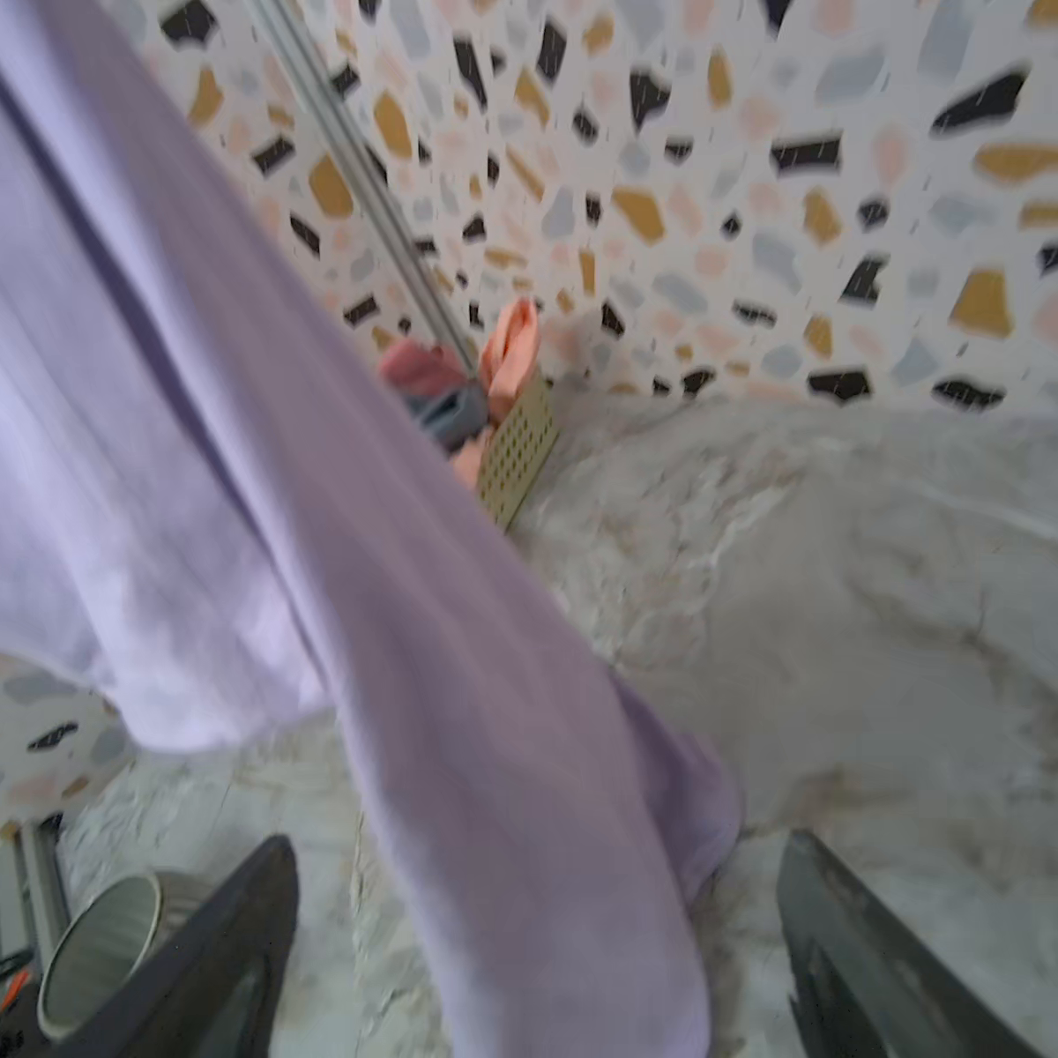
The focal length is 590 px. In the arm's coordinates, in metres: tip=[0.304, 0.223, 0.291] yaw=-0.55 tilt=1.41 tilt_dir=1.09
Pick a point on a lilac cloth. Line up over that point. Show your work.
Lilac cloth: pixel (55, 435)
Going straight down, the gripper lands: below the picture
Gap right in the picture ≈ -0.075 m
Gap up in the picture ≈ 0.062 m
Picture right, in the arm's axes = (cos(yaw), sin(yaw)) = (cos(-0.55), sin(-0.55)) = (0.853, -0.523)
Picture up, in the arm's axes = (-sin(yaw), cos(yaw)) = (0.523, 0.853)
Move = gap right * picture right + gap up * picture up = -0.075 * (0.853, -0.523) + 0.062 * (0.523, 0.853) = (-0.032, 0.092) m
Target = tip + move = (0.304, 0.223) + (-0.032, 0.092) = (0.272, 0.315) m
Distance to move = sqrt((-0.032)^2 + 0.092^2) = 0.097 m
Lined up to begin with (within 0.02 m)? 0.097 >= 0.02, so no
